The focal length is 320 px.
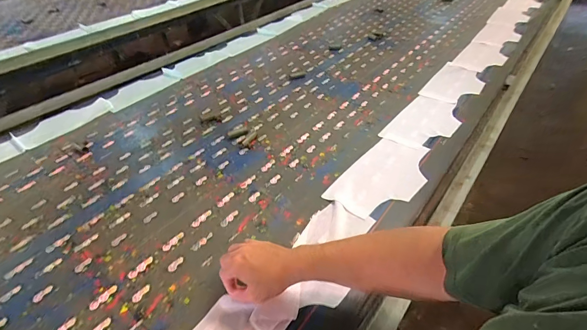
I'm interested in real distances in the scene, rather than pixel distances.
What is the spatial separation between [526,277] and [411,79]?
1.084 meters

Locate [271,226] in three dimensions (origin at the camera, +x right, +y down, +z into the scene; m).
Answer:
(-0.049, 0.135, 0.695)

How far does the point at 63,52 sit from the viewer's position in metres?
1.683

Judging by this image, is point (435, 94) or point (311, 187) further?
point (435, 94)

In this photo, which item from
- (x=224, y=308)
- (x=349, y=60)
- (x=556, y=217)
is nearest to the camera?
(x=556, y=217)

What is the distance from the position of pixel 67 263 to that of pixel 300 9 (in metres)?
1.877

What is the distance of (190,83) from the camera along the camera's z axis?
127.4 cm

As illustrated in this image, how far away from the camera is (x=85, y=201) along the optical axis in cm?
79.5

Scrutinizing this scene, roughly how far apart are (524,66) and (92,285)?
1.732m

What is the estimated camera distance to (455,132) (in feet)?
3.131

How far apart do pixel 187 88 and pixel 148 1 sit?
157.3cm

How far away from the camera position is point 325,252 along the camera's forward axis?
498 mm

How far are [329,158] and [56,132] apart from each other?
0.926 meters

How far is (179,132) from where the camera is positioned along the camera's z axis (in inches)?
39.83

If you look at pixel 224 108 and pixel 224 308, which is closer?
pixel 224 308

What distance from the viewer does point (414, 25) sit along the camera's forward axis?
1777 mm

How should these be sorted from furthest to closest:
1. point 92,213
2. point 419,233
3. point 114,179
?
point 114,179 > point 92,213 > point 419,233

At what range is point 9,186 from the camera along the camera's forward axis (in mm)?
868

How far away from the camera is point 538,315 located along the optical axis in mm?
235

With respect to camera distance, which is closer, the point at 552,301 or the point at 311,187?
the point at 552,301

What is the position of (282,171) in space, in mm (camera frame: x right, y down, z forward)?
(-28, 18, 827)

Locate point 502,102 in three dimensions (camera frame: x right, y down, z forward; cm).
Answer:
(72.6, -21.7, 110.5)

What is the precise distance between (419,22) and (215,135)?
1.481 metres
